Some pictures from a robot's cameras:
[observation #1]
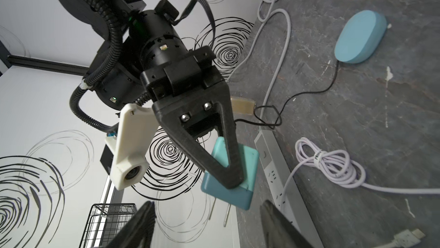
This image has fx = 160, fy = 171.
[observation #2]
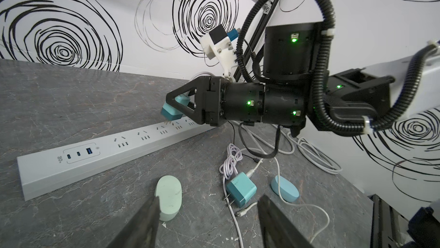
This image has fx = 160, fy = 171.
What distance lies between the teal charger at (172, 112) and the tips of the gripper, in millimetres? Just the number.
194
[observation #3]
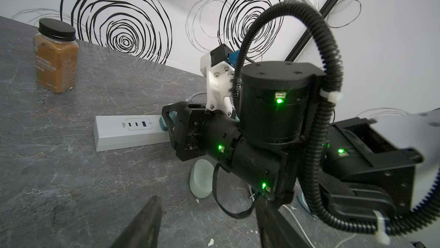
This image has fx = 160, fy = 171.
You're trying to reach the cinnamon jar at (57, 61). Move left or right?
left
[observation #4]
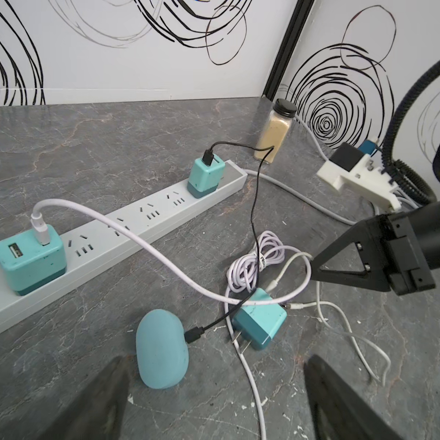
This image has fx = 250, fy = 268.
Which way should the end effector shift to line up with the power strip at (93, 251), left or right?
left
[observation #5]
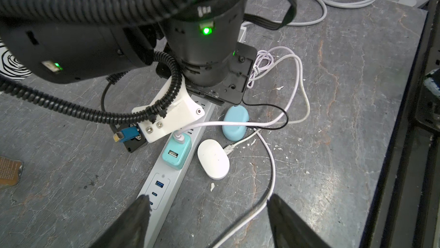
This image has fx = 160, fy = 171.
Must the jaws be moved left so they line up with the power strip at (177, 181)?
yes
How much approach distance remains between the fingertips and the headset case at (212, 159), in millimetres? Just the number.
124
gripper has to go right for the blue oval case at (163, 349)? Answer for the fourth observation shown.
no
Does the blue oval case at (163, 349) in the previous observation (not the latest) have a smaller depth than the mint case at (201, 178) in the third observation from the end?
yes
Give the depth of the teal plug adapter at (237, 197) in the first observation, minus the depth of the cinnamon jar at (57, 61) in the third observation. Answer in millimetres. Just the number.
-127
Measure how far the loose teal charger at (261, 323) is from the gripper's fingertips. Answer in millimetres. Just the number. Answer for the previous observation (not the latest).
163
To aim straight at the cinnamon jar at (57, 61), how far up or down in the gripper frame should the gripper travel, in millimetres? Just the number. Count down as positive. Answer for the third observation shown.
-34
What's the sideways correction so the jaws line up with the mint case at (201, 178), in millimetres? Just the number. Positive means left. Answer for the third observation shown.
+10
